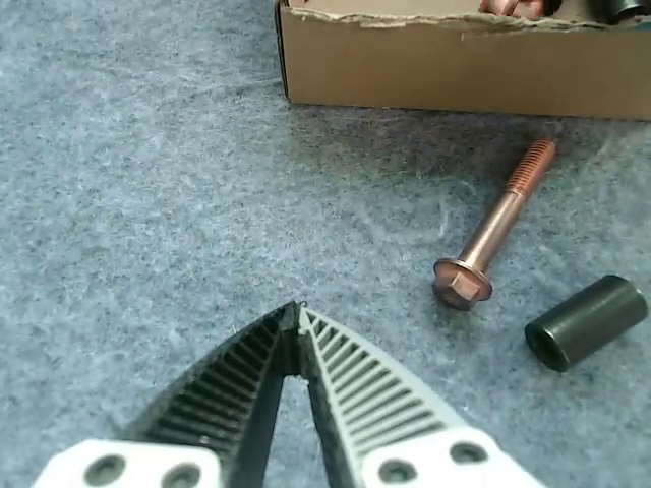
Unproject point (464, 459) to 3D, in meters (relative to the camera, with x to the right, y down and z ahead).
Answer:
(0.023, 0.036, 0.077)

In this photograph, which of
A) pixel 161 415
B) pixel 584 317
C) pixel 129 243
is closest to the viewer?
pixel 161 415

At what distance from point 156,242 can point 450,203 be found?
107 mm

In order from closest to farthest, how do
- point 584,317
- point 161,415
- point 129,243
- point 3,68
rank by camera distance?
point 161,415, point 584,317, point 129,243, point 3,68

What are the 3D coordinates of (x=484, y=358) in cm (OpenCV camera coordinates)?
(5.2, 3.8, 15.2)

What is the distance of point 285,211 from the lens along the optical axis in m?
0.167

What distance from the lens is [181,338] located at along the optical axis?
154 millimetres

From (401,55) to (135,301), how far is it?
120 millimetres

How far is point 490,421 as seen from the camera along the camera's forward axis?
0.146 m

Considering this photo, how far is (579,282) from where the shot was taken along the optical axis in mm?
159

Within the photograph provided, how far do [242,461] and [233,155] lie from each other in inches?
4.68

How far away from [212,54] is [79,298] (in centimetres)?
10.7

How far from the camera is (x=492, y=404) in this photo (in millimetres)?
148

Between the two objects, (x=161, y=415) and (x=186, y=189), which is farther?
(x=186, y=189)

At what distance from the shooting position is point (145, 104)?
18.1 centimetres

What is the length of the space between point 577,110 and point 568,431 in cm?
11.6

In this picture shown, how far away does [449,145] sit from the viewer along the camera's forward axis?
0.573ft

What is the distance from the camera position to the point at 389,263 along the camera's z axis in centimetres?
16.1

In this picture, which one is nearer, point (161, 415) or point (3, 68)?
point (161, 415)

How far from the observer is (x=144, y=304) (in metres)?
0.157

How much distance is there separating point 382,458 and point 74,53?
0.195 m

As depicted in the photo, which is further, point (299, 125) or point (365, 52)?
point (299, 125)

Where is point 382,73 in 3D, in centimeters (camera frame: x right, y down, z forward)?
(1.9, -5.8, 15.8)
